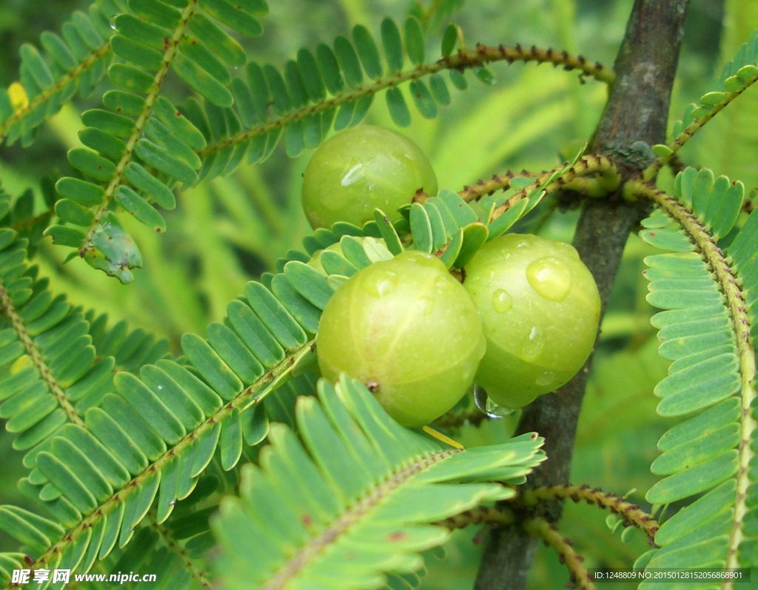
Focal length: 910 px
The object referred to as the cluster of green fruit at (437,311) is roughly 2.0 in long.
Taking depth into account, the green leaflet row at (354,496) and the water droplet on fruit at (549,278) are 1.9 in apart.
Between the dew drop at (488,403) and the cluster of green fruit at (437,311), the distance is 1.4 in.
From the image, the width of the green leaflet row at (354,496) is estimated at 1.0 in.
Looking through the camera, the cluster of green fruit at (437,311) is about 5.2 in away.
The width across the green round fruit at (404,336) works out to 0.9 in.
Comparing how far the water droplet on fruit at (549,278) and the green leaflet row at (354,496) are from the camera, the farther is the water droplet on fruit.
